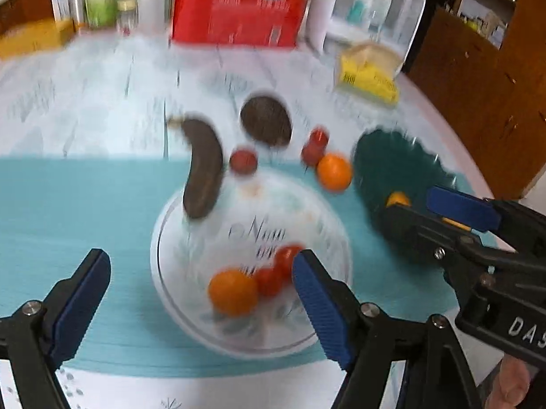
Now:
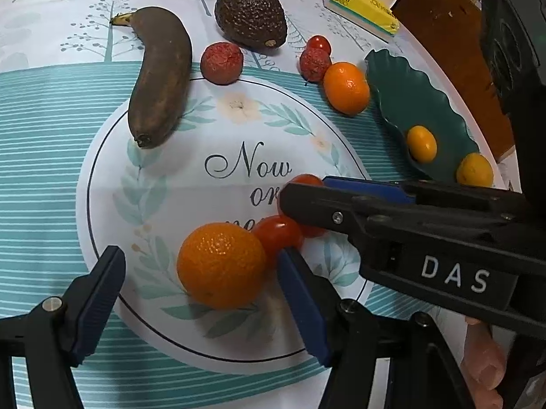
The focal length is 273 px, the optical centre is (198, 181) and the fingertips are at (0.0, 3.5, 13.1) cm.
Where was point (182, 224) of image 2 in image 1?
[212, 268]
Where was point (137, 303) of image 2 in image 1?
[185, 311]
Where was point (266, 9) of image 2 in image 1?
[275, 119]
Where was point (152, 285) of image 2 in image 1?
[194, 301]
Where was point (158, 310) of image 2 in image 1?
[196, 316]
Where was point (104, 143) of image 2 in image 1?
[167, 217]
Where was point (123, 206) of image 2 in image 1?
[179, 255]
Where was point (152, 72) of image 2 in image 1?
[197, 175]
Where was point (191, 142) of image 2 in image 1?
[221, 217]
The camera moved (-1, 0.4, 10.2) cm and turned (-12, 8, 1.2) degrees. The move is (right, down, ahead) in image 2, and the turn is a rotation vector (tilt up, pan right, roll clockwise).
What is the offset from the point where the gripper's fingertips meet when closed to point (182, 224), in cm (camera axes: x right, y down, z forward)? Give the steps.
In image 1: (212, 268)
Lens distortion: too large to triangulate
Depth by eye ≈ 14.2 cm
Right of the camera = (x − centre x) × depth ÷ focal length = (182 − 198) × 14.2 ÷ 273 = -0.8 cm
Down from the camera = (y − centre y) × depth ÷ focal length = (224 − 181) × 14.2 ÷ 273 = 2.2 cm
From the fingertips = (right, down, depth) − fingertips = (-0.8, 2.2, 14.2) − (0.0, 3.5, 13.1) = (-0.8, -1.3, 1.1) cm
Between the fingers? maybe
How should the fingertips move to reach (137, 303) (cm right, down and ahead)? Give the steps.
In image 1: (185, 311)
Lens distortion: too large to triangulate
Depth by eye ≈ 11.9 cm
Right of the camera ≈ -2.9 cm
Down from the camera ≈ 5.8 cm
From the fingertips = (right, down, depth) − fingertips = (-2.9, 5.8, 11.9) − (0.0, 3.5, 13.1) = (-2.9, 2.3, -1.2) cm
Between the fingers? no
